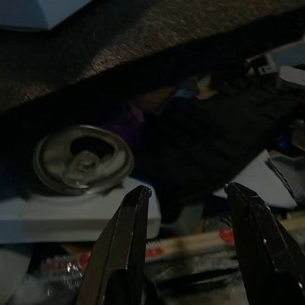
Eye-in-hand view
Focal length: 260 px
**Seen from the camera, which is farther off, the dark slab near [117, 51] or the point at [11, 25]?**
point at [11, 25]

**So which is further, the point at [51, 17] or the point at [128, 215]?**
point at [51, 17]

**Estimate how far from the lens the point at [185, 93] is. Give it in mm. Digits only.**
254

**Which has more distance from the camera: the point at [217, 181] or the point at [264, 250]?**
point at [217, 181]

**What's the distance to the point at [95, 20] from the camera position? Give it in mm. Digits only.**
128

**If you measured straight from the point at [264, 250] to the dark slab near [117, 51] with a ruler, what would you get? Give it in mm. Digits only.**
92

